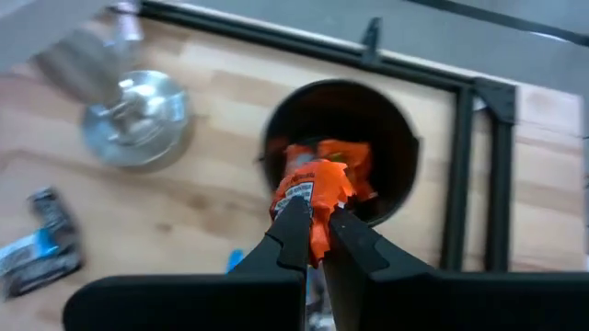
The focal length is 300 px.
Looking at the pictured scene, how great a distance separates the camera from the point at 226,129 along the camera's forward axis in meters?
0.40

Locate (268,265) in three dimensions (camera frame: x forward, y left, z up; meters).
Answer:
(0.062, 0.005, -0.021)

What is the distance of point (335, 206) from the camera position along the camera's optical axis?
9.6 centimetres

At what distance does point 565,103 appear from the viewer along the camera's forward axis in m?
0.43

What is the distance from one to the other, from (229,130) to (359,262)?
35.2 cm

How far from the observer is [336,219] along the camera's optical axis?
0.284 ft

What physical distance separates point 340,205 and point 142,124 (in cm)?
32.5

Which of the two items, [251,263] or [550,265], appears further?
[550,265]

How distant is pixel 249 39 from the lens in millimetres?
428

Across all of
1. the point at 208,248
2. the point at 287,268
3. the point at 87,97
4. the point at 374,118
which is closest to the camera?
the point at 287,268

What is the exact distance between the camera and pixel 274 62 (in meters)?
0.42

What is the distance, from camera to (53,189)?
360 mm

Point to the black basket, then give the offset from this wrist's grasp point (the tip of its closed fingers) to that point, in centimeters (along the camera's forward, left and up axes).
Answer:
(398, 138), offset (19.9, -9.8, 4.5)

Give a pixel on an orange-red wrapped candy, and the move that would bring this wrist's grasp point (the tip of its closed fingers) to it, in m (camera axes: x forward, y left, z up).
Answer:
[311,188], offset (-0.003, 0.004, 0.010)

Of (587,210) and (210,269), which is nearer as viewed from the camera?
(210,269)

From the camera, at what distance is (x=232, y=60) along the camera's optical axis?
1.387 feet

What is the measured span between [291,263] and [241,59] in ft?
1.33

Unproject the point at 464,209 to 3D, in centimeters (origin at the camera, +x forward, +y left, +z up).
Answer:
(36.6, -21.1, -5.6)

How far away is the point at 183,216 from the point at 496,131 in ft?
1.39
